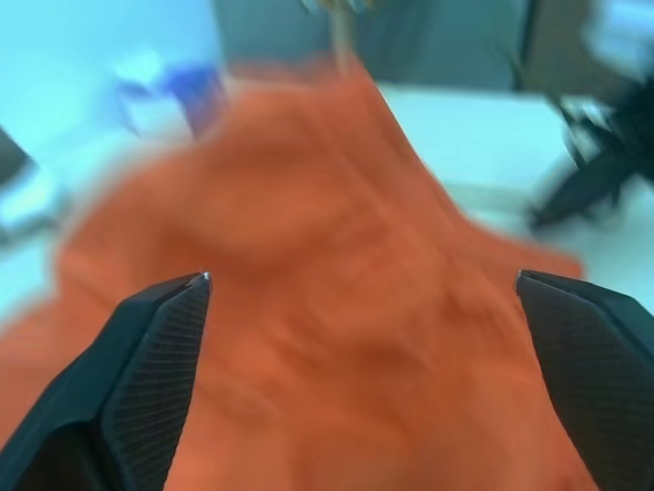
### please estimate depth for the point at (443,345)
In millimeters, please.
Roughly 225 mm.

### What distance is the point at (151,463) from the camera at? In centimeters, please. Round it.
Roughly 7 cm.

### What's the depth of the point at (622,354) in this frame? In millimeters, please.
Roughly 66 mm.

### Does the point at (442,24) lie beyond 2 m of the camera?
No.

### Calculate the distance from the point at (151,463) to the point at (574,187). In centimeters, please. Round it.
Roughly 31 cm.

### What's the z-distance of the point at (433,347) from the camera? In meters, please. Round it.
Roughly 0.22 m.

